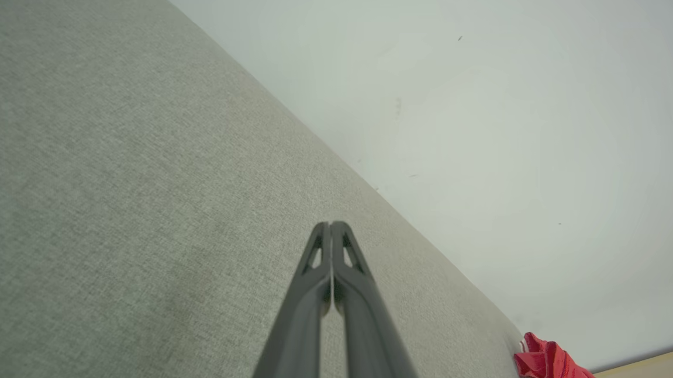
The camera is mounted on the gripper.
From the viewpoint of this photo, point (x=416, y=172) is 28.5 inches away.
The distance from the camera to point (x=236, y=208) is 7.8 inches.
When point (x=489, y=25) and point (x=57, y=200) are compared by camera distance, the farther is point (x=489, y=25).
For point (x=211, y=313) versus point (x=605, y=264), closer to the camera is point (x=211, y=313).
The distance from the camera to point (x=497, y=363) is 15.0 inches.
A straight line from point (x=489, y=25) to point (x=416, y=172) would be 13.1 inches long.
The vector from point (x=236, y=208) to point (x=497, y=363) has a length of 15.7 inches.
